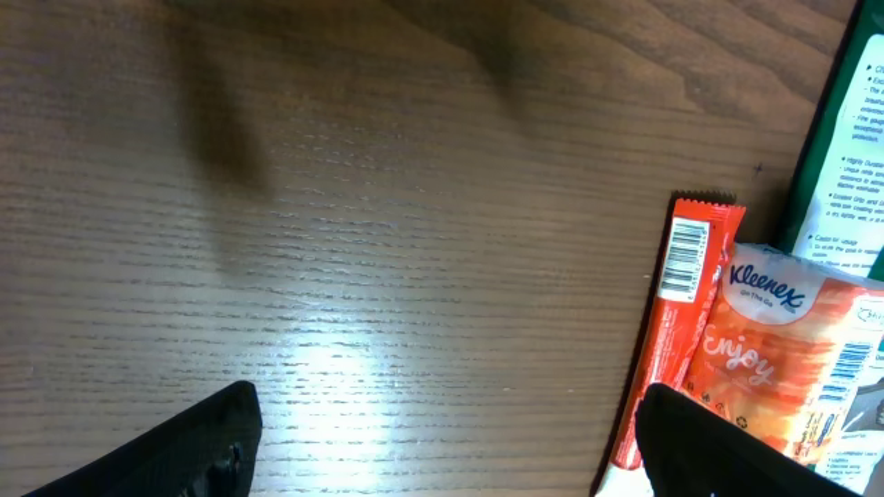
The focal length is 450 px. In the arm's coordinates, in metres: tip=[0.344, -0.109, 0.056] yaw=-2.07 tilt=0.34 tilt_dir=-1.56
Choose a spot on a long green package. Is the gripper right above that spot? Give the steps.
Long green package: pixel (850, 153)
Spot straight below the gripper: (385, 292)
Gap right in the image ≈ 0.192 m
Gap up in the image ≈ 0.047 m
Image right, in the arm's axes = (cos(yaw), sin(yaw)) = (cos(-2.07), sin(-2.07)) = (-0.479, -0.878)
Image up, in the arm's axes = (-sin(yaw), cos(yaw)) = (0.878, -0.479)
Move = gap right * image right + gap up * image up = 0.192 * (-0.479, -0.878) + 0.047 * (0.878, -0.479) = (-0.051, -0.191) m
Goal = tip + move = (0.344, -0.109) + (-0.051, -0.191) = (0.293, -0.300) m
Distance to move = sqrt((-0.051)^2 + (-0.191)^2) = 0.198 m
Lined up (within 0.02 m)? 0.198 >= 0.02, so no
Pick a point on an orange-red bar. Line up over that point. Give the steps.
Orange-red bar: pixel (684, 318)
Spot straight below the gripper: (385, 292)
Gap right in the image ≈ 0.122 m
Gap up in the image ≈ -0.020 m
Image right, in the arm's axes = (cos(yaw), sin(yaw)) = (cos(-2.07), sin(-2.07)) = (-0.479, -0.878)
Image up, in the arm's axes = (-sin(yaw), cos(yaw)) = (0.878, -0.479)
Move = gap right * image right + gap up * image up = 0.122 * (-0.479, -0.878) + (-0.020) * (0.878, -0.479) = (-0.076, -0.098) m
Goal = tip + move = (0.344, -0.109) + (-0.076, -0.098) = (0.268, -0.207) m
Distance to move = sqrt((-0.076)^2 + (-0.098)^2) = 0.124 m
Already lined up (within 0.02 m)? 0.124 >= 0.02, so no
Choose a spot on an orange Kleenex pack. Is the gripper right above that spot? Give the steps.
Orange Kleenex pack: pixel (774, 347)
Spot straight below the gripper: (385, 292)
Gap right in the image ≈ 0.143 m
Gap up in the image ≈ -0.024 m
Image right, in the arm's axes = (cos(yaw), sin(yaw)) = (cos(-2.07), sin(-2.07)) = (-0.479, -0.878)
Image up, in the arm's axes = (-sin(yaw), cos(yaw)) = (0.878, -0.479)
Move = gap right * image right + gap up * image up = 0.143 * (-0.479, -0.878) + (-0.024) * (0.878, -0.479) = (-0.090, -0.114) m
Goal = tip + move = (0.344, -0.109) + (-0.090, -0.114) = (0.254, -0.223) m
Distance to move = sqrt((-0.090)^2 + (-0.114)^2) = 0.145 m
Lined up (within 0.02 m)? 0.145 >= 0.02, so no
